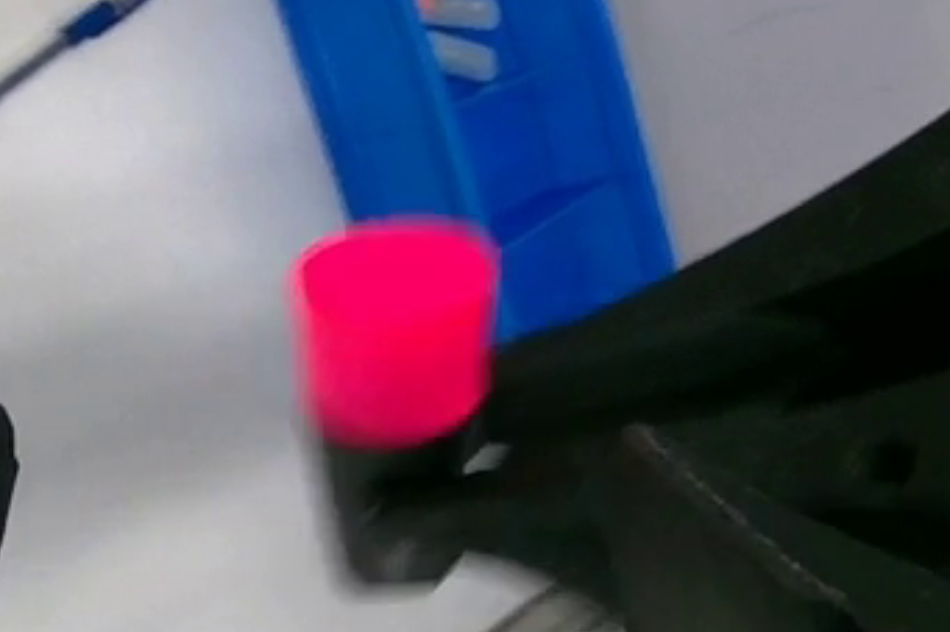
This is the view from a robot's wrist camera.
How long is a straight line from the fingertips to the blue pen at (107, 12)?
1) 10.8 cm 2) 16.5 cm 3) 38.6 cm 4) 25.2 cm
3)
